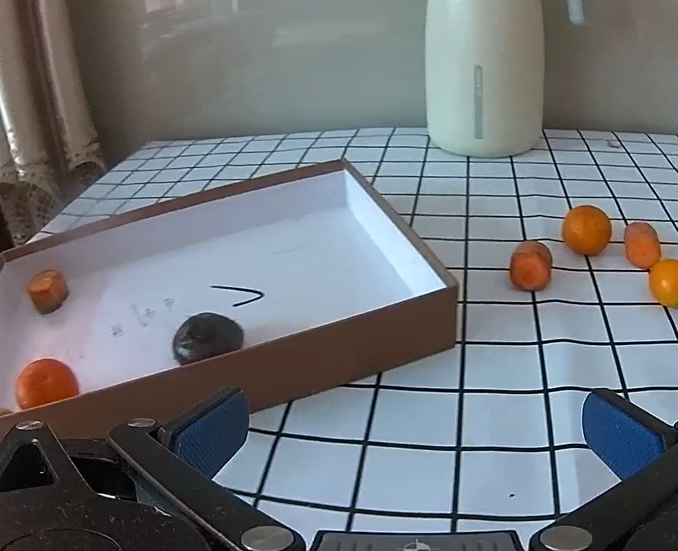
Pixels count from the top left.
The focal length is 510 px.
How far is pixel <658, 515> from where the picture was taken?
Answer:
The camera is 6.0 cm from pixel <658, 515>.
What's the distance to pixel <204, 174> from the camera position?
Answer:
Depth: 57.4 cm.
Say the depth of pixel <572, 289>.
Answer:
The depth is 32.2 cm.
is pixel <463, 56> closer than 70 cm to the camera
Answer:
yes
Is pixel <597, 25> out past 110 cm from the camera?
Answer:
no
